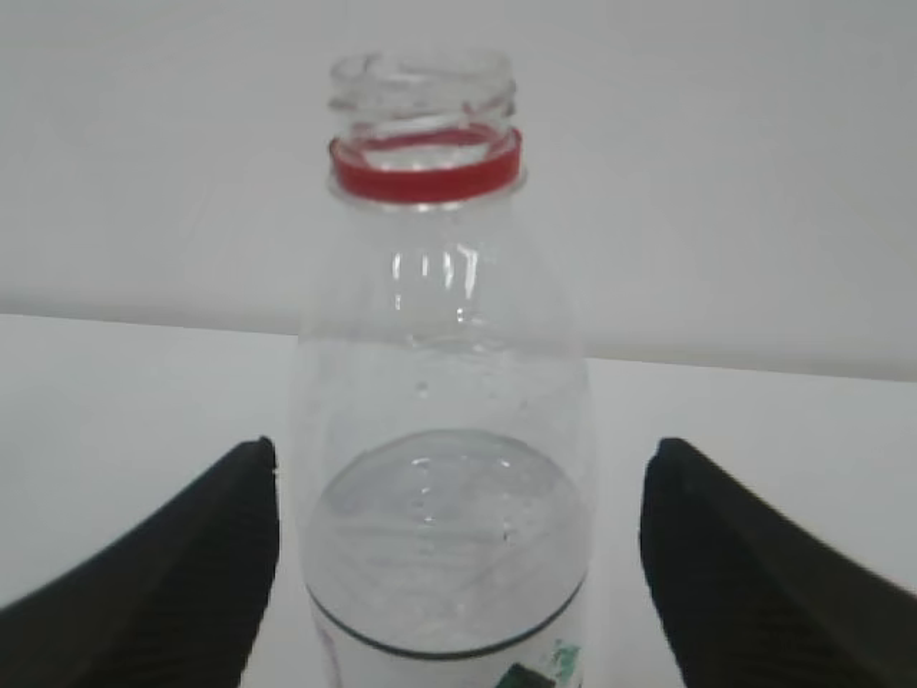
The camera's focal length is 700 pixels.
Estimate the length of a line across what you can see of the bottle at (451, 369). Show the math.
Physical span ≈ 17.6 cm
Edges: (300, 369), (585, 369)
Span in the image = 585 - 300 = 285 px
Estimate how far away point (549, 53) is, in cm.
36.0
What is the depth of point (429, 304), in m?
0.446
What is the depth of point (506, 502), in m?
0.336
